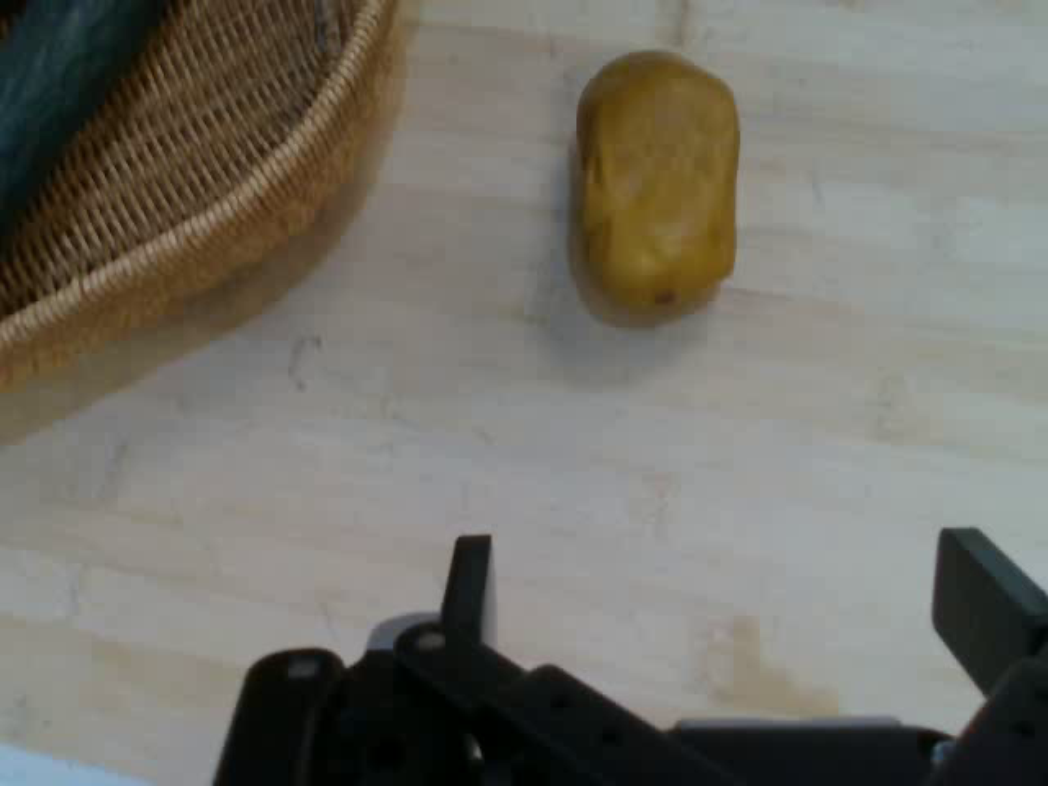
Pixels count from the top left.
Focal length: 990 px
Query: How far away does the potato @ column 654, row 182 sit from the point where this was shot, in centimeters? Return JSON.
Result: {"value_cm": 33.0}
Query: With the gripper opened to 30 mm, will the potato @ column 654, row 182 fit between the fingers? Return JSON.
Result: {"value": false}
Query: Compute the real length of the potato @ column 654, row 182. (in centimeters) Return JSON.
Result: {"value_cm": 9.2}
